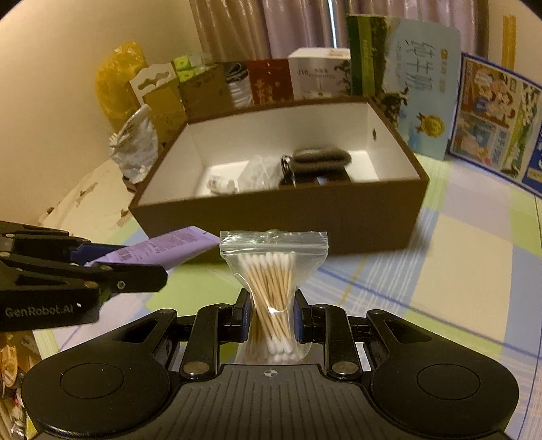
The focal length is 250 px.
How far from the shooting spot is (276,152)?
47.7 cm

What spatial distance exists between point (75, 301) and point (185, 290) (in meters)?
0.241

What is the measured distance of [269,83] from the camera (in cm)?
51.0

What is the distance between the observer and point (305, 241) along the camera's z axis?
0.154 m

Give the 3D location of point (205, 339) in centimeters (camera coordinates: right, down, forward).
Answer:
(-2.0, 3.2, 7.1)

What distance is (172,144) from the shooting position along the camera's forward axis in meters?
0.385

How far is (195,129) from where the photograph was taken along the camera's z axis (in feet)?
1.449

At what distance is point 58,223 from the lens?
1.039 metres

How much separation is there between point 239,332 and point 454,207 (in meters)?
0.401

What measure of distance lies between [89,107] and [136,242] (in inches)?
55.04

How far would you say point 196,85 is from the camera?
103.7 cm

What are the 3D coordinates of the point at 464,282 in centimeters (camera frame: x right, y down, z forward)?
(25.1, 6.2, 25.3)

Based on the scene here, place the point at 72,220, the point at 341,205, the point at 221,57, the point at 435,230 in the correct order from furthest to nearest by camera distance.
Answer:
the point at 221,57 > the point at 72,220 > the point at 435,230 > the point at 341,205

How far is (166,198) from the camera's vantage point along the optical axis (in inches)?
14.19

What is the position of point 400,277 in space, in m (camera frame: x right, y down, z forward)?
(0.161, 0.053, 0.282)

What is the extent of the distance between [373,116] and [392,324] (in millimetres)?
395

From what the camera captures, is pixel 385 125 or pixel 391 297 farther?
pixel 385 125

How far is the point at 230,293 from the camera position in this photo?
31.0cm

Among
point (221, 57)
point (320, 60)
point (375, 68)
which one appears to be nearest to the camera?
point (375, 68)

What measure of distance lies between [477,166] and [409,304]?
0.373 meters

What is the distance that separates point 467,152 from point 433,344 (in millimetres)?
522

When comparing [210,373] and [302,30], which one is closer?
[210,373]

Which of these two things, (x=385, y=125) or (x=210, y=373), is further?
(x=385, y=125)
